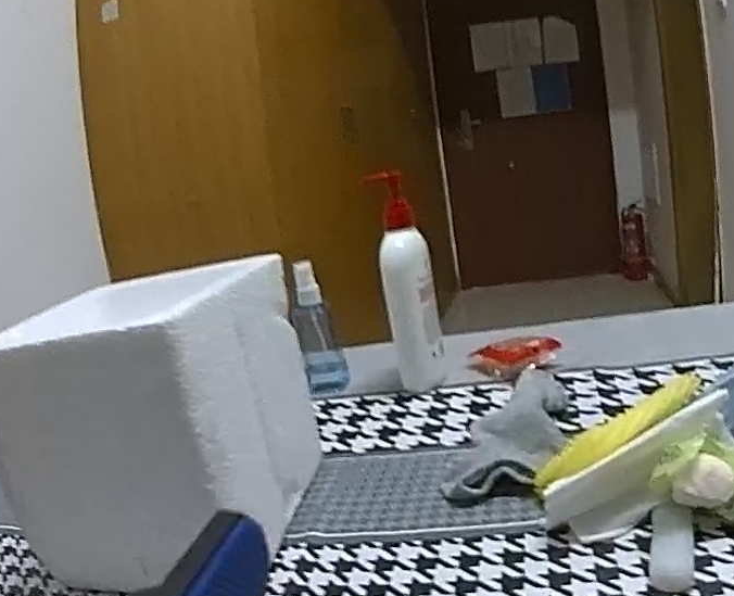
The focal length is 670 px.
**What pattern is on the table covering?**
Black-and-white houndstooth

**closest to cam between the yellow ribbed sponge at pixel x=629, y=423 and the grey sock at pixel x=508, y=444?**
yellow ribbed sponge

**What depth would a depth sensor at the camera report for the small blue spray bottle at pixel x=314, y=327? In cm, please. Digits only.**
66.2

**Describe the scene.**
A table holds a white foam box, two bottles, a red packet, a crumpled grey cloth item and a pile of yellow, white and green things on the right. Behind it are wooden panels and a dark brown door with papers stuck on it. A red fire extinguisher stands on the floor by the door.

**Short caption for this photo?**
Cluttered tabletop facing a doorway

